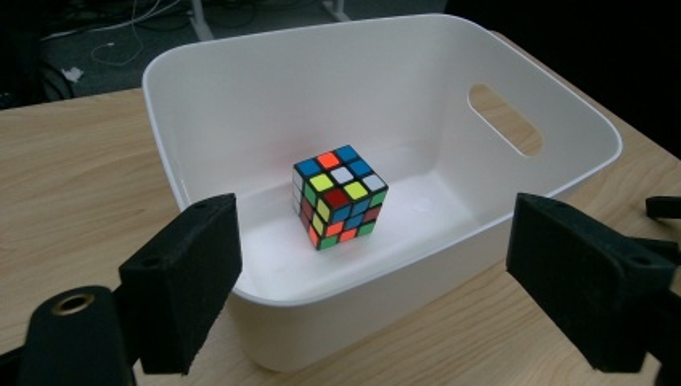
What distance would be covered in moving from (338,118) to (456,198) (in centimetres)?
14.7

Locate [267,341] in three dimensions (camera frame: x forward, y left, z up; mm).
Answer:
(166, 34, -71)

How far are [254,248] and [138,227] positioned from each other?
10.1cm

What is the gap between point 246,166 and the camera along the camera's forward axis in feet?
0.986

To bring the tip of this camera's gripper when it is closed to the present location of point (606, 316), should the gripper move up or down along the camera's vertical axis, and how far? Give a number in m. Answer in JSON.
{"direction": "down", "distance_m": 0.017}

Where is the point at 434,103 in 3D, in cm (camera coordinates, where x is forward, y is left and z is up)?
(34.1, -9.4, 8.7)

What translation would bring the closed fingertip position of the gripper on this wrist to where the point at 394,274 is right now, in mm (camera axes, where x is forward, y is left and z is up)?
(29, -12, -27)

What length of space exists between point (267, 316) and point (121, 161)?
28.3cm

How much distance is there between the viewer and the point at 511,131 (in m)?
0.448

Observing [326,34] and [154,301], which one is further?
[326,34]

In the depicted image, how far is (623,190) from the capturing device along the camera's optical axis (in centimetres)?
40.8

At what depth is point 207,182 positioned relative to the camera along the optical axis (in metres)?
0.283

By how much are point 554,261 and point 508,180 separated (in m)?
0.245

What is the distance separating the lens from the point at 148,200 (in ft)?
1.021

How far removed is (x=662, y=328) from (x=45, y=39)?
2.012m

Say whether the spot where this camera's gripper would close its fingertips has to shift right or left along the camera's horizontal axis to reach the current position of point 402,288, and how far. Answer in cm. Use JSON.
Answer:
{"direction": "right", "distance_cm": 2.1}

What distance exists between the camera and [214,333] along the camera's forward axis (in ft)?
0.824

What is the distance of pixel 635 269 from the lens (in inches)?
2.41

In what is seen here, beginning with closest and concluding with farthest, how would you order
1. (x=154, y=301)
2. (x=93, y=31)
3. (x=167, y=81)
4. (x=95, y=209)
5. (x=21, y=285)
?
(x=154, y=301) → (x=167, y=81) → (x=21, y=285) → (x=95, y=209) → (x=93, y=31)

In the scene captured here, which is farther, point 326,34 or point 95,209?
point 95,209

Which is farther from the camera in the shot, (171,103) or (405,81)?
(405,81)

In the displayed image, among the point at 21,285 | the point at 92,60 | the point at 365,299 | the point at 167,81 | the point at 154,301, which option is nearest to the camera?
the point at 154,301

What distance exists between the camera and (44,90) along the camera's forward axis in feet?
4.118

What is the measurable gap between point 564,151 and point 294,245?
22.1 cm

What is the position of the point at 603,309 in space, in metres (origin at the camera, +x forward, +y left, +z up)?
(0.067, -0.051, -0.023)

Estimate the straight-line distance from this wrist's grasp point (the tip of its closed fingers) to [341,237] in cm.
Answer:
18.6

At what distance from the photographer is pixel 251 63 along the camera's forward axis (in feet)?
0.785
